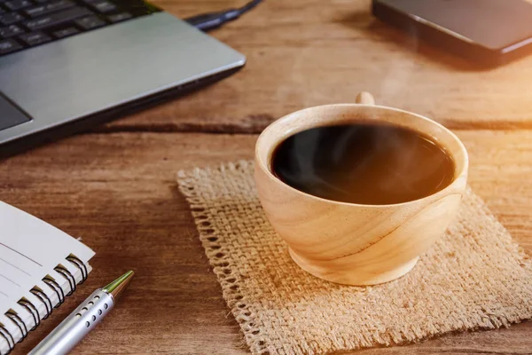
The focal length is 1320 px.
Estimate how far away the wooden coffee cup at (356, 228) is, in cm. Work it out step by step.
Endpoints: (254, 177), (467, 177)
True span ~ 9.5 cm
Span in the image = 467 - 254 = 213 px
Depth = focal length * true span / span in the image = 1320 * 9.5 / 213 = 58.9 cm
